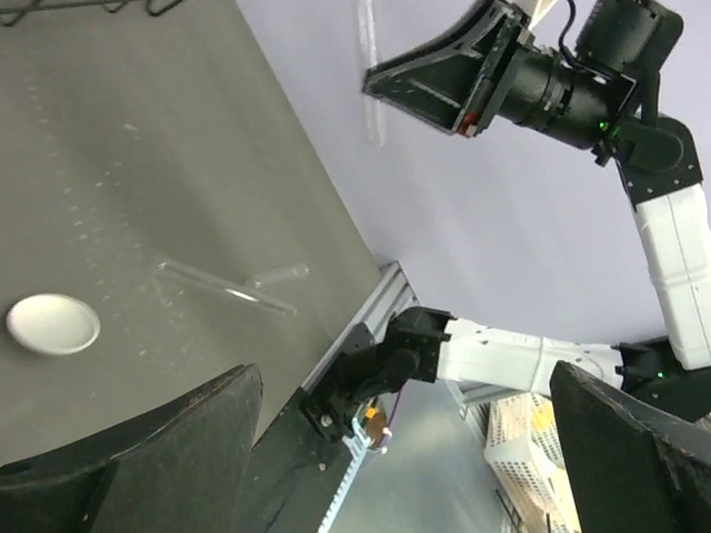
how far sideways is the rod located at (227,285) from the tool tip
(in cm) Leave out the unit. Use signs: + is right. -18.1
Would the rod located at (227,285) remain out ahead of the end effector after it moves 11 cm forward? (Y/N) Y.
